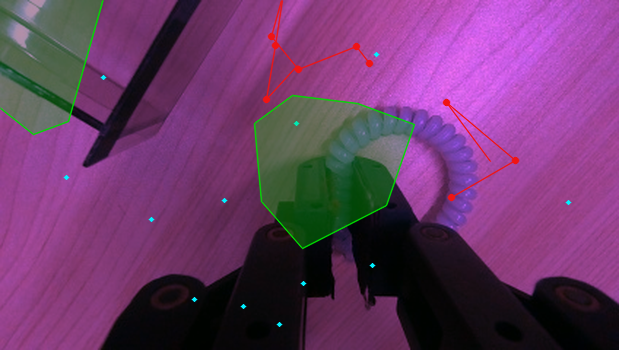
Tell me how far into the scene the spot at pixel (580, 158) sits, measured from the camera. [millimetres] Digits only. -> 109
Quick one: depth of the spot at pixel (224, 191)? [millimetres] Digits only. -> 109
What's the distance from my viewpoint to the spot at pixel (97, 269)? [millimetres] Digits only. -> 115
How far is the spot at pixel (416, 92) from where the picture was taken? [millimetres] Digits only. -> 104
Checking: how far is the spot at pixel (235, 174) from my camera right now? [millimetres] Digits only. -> 108
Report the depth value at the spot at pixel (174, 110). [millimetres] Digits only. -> 103
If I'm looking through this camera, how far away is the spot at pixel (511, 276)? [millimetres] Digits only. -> 118
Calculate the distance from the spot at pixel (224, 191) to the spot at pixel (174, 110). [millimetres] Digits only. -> 31
